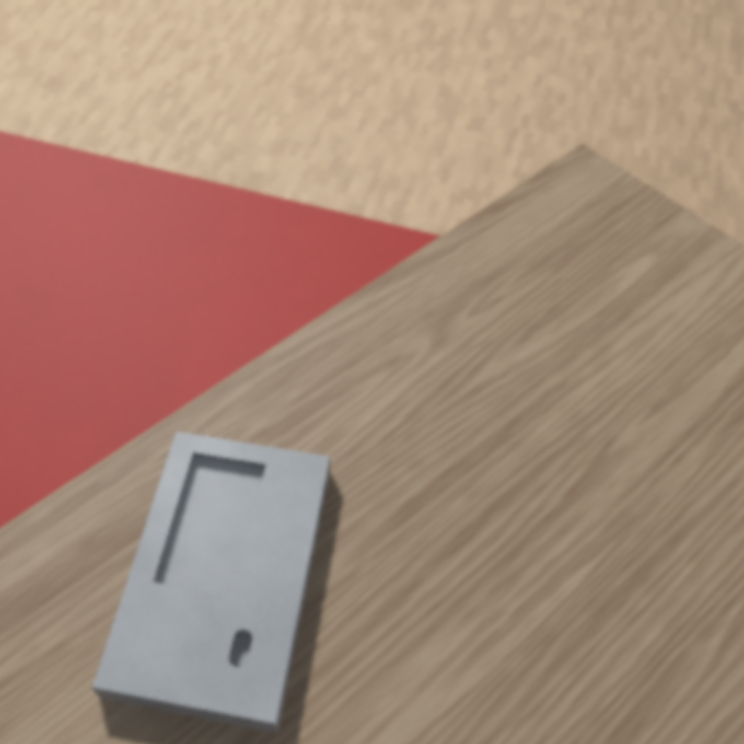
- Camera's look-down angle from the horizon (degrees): 53
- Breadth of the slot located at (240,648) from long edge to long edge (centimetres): 0.6
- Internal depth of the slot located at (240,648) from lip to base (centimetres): 0.5
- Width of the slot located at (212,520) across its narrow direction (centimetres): 2.7
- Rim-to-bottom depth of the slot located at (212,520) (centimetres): 0.4
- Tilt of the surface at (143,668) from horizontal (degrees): 0
